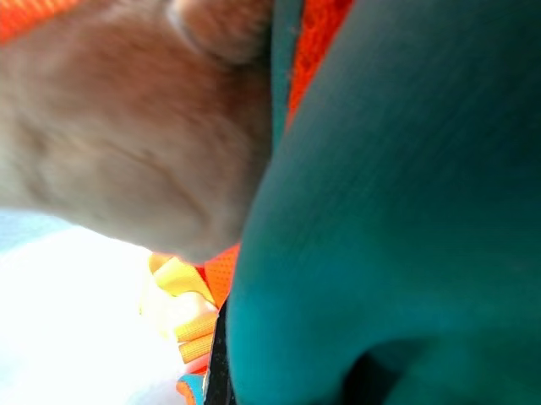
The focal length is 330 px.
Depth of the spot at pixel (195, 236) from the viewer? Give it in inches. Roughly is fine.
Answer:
approx. 3 inches
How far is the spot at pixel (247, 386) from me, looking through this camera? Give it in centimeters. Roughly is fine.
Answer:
approx. 6 centimeters
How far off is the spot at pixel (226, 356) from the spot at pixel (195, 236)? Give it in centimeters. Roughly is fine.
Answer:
approx. 3 centimeters
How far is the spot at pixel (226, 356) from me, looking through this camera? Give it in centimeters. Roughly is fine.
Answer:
approx. 7 centimeters
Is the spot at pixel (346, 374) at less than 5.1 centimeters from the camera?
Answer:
no
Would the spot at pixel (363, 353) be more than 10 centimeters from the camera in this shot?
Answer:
no
